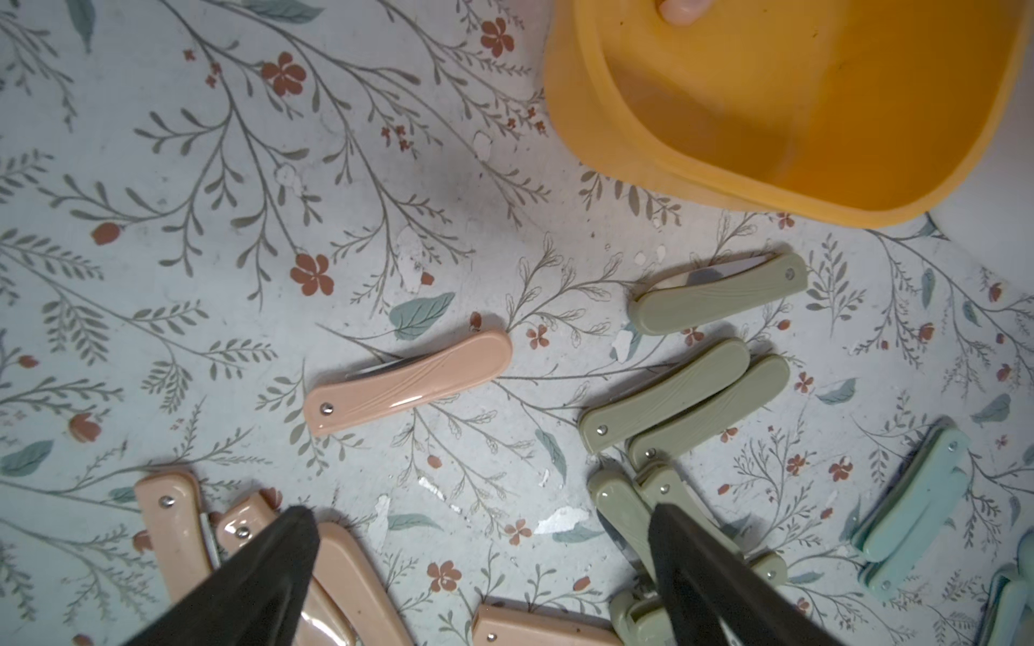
Q1. what depth is the single pink knife at
No need to be exact.
A1. 17 cm.

Q2. How long is it, the single pink knife? No need to be exact.
A2. 10 cm.

Q3. How wide does the hand have to open to take the single pink knife? No need to be exact.
A3. 2 cm.

